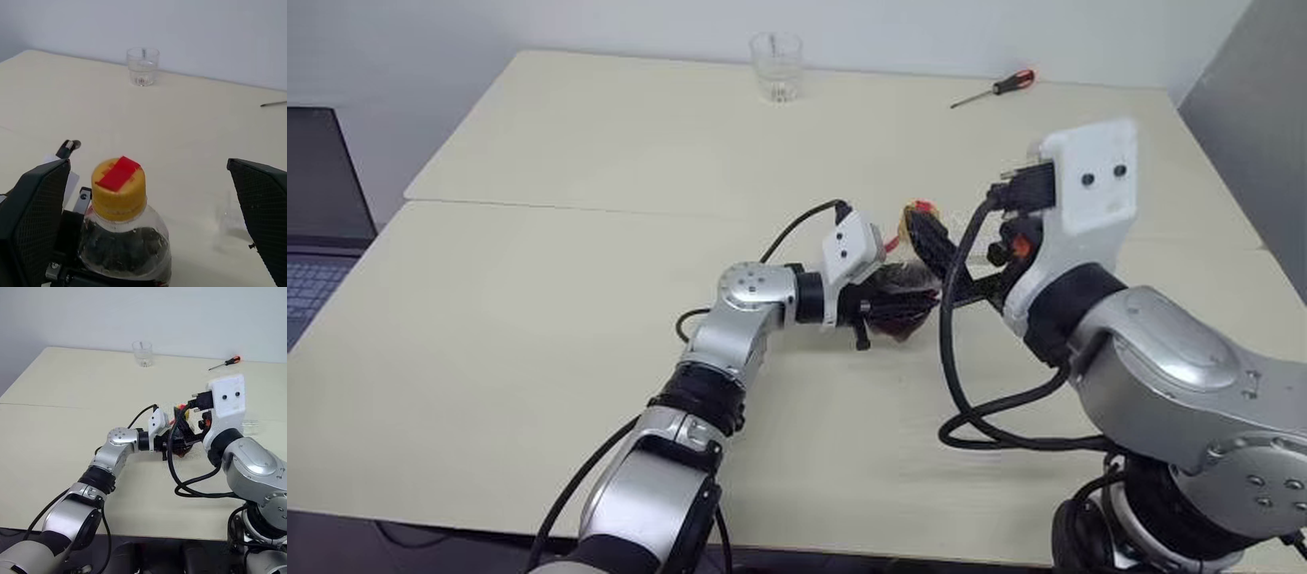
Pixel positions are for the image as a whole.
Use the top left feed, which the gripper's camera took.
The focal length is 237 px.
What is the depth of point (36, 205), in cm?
6.8
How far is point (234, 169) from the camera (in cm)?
9.9
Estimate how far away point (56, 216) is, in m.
0.085
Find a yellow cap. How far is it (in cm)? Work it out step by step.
Position in the image: (118, 186)
Edge pixels: (91, 190), (145, 190)
Size in pixels = 145 − 91 = 54 px
Actual size ≈ 2.5 cm
Depth = focal length × actual size / size in pixels = 237 × 2.5 / 54 = 11.0 cm
